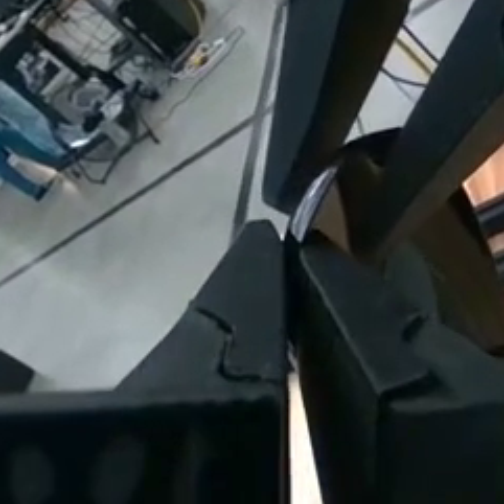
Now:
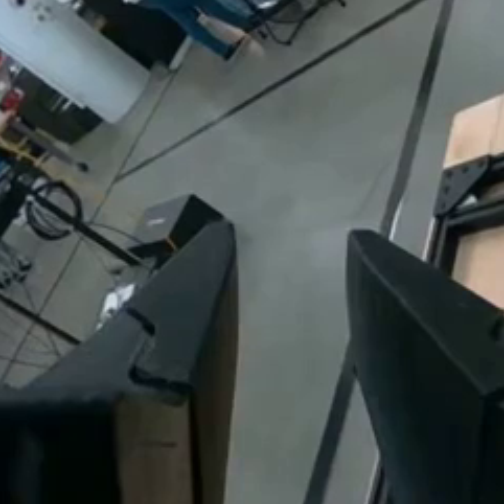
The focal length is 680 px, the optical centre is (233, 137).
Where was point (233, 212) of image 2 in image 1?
[46, 366]
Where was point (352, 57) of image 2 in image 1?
[168, 193]
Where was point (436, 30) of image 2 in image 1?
[245, 164]
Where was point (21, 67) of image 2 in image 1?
out of view
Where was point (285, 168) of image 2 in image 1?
[103, 312]
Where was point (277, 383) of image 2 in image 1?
out of view
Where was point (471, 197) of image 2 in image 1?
hidden
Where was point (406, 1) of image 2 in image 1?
[217, 136]
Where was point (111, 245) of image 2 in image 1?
out of view
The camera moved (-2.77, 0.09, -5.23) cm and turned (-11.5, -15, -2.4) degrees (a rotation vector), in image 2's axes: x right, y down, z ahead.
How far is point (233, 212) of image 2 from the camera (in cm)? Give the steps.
Same point in image 1: (46, 366)
Lens distortion: small
Corrected for the turn = (46, 366) rotated by (11.5, 15, 2.4) degrees = (227, 212)
Parallax in x = 227 − 233 = -6 px, too small to triangulate
Depth by eye ≈ 339.6 cm
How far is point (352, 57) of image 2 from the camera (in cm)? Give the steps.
Same point in image 1: (168, 193)
Lens distortion: small
Corrected for the turn = (168, 193) rotated by (11.5, 15, 2.4) degrees = (349, 56)
Parallax in x = 349 − 352 = -3 px, too small to triangulate
Depth by eye ≈ 337.7 cm
